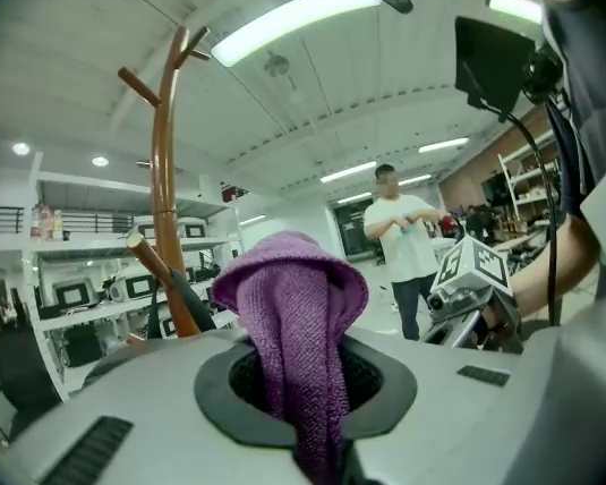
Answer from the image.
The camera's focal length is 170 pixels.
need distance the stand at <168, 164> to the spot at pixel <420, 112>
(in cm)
359 cm

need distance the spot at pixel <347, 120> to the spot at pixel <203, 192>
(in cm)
233 cm

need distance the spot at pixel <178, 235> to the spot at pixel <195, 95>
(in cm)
205 cm

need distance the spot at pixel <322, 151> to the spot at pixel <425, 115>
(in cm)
202 cm

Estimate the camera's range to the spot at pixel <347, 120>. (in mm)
2062 mm

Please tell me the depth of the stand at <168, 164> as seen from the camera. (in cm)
19 cm

